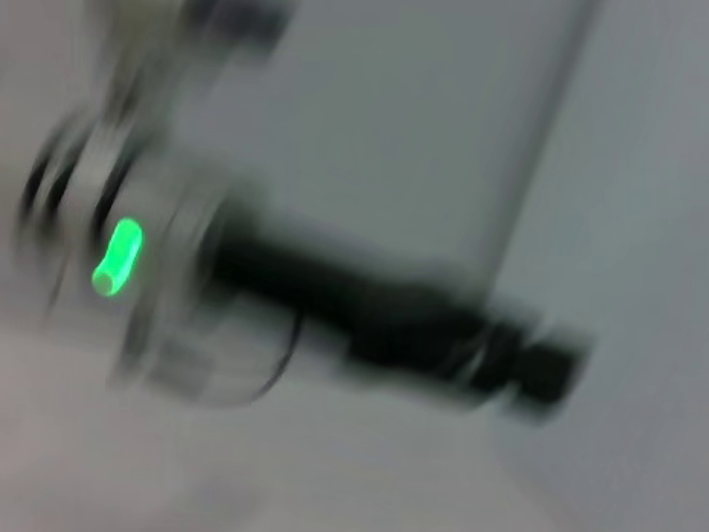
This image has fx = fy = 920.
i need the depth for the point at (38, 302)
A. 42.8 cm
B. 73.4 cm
B. 73.4 cm
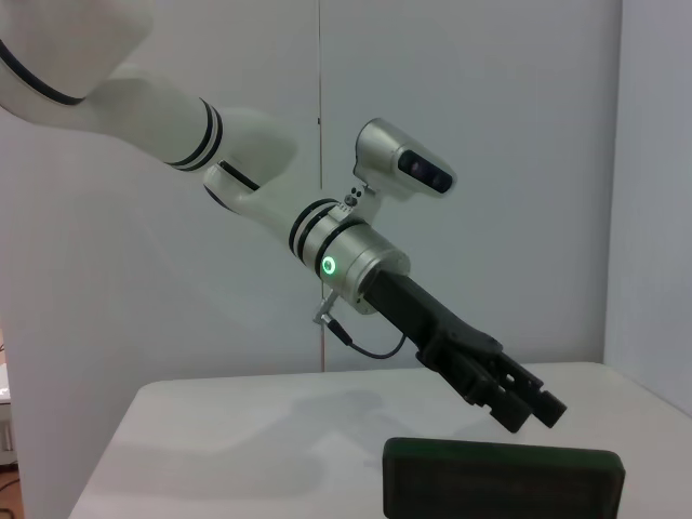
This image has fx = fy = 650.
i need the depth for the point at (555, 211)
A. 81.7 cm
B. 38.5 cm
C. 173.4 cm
A. 81.7 cm
